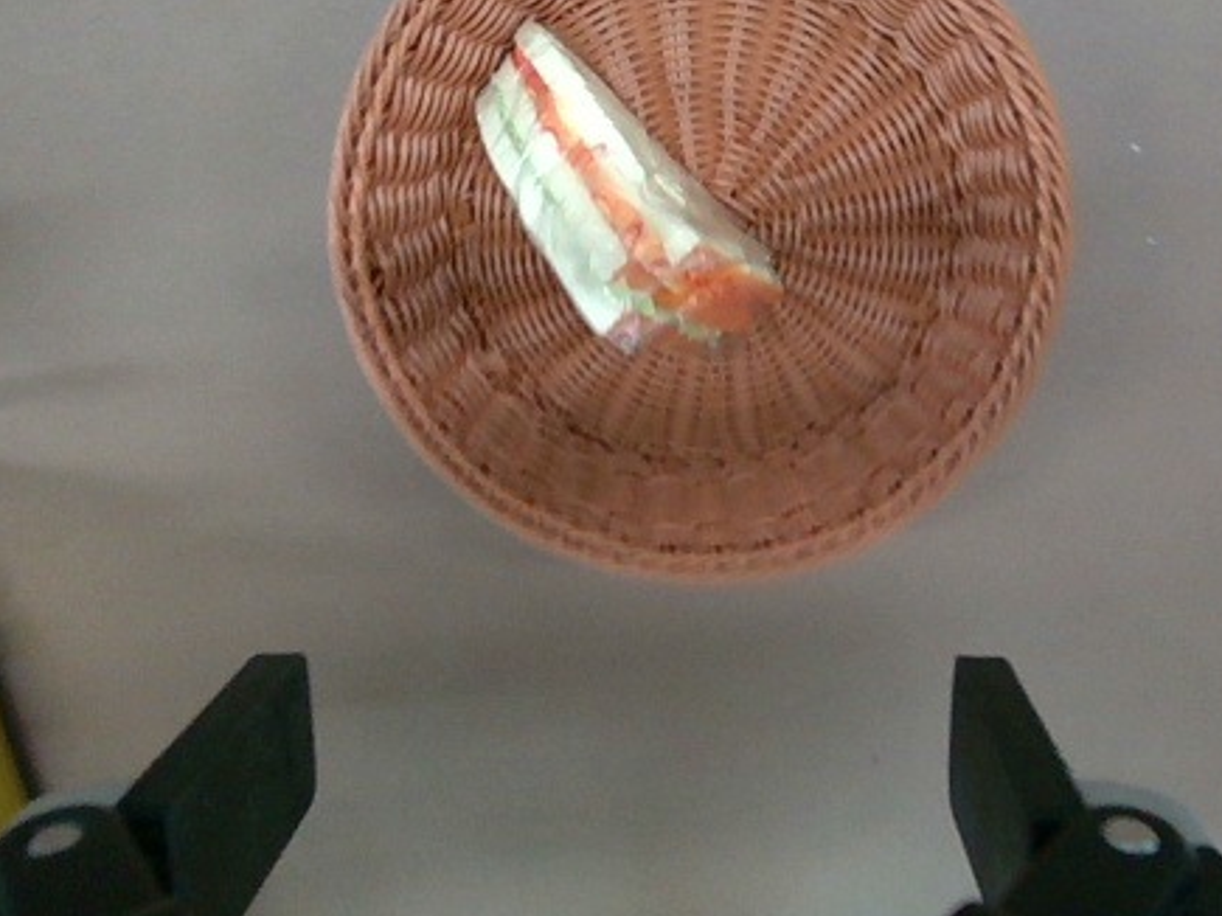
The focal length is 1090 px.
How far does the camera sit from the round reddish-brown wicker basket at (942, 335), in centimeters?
About 47.5 centimeters.
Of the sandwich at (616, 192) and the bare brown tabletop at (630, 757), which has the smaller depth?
The sandwich.
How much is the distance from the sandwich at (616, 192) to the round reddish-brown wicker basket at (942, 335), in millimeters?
About 168 millimeters.
